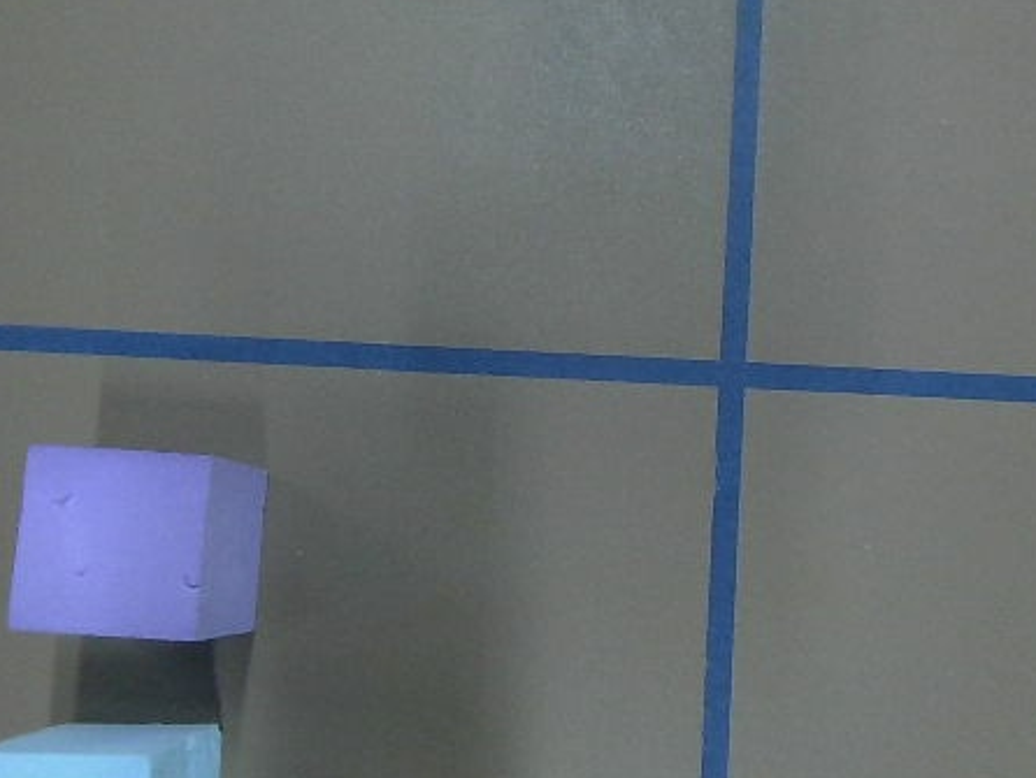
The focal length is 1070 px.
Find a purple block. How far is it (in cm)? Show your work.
Position in the image: (138, 544)
Edge pixels: (19, 536), (258, 553)
Apparent size = sqrt((258 - 19)^2 + (553 - 536)^2) = 240 px
Real size ≈ 7.9 cm
Depth = focal length * real size / apparent size = 1070 * 7.9 / 240 = 35.2 cm
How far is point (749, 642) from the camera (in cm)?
40.1
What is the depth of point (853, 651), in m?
0.401
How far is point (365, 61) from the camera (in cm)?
42.6
